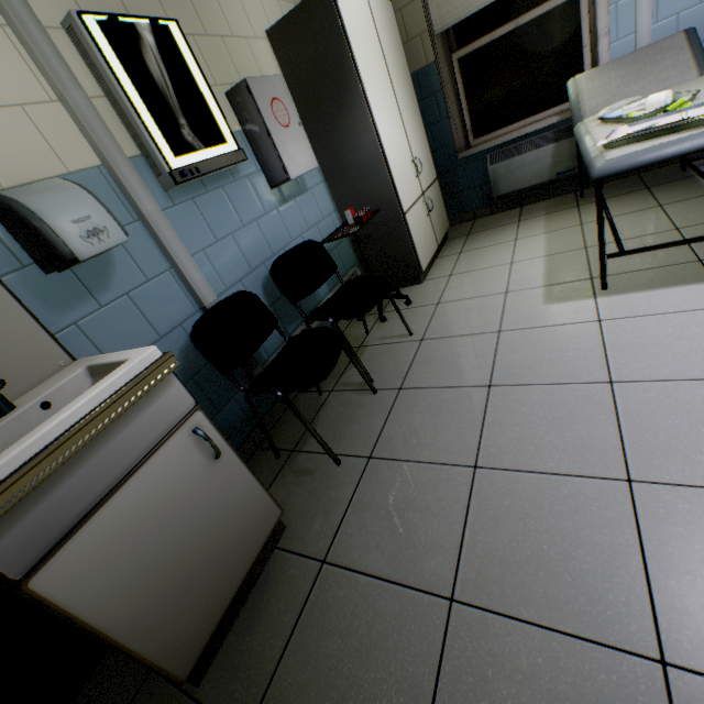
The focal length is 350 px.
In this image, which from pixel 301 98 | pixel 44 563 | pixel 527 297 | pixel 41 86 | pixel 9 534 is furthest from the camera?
pixel 301 98

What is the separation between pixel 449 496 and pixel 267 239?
192 cm

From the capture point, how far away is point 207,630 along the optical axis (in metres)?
1.18

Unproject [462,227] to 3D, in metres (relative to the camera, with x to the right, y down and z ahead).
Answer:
(1.29, -1.46, 4.11)

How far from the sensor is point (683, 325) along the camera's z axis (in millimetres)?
1627

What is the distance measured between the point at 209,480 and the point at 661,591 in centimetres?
136

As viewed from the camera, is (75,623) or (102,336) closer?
(75,623)

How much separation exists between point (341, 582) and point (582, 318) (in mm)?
1791

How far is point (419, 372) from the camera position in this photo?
2123mm

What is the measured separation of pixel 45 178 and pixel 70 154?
0.54 feet

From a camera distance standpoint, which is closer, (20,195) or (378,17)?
(20,195)

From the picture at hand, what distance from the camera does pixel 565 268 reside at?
2.44 metres

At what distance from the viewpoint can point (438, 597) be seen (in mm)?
1112

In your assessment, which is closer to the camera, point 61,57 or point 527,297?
point 61,57

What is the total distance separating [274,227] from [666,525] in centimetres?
245

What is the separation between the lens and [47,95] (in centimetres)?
141

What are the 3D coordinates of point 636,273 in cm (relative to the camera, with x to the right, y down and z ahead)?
(169, -47, 209)

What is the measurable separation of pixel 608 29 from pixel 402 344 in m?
3.16

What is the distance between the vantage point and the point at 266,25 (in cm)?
255

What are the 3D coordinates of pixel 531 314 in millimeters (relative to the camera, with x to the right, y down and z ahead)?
(1106, -233, 2164)

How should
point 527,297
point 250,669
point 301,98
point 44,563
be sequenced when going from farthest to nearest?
point 301,98 → point 527,297 → point 250,669 → point 44,563

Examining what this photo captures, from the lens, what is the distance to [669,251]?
7.02 feet

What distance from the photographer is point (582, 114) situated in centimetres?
276
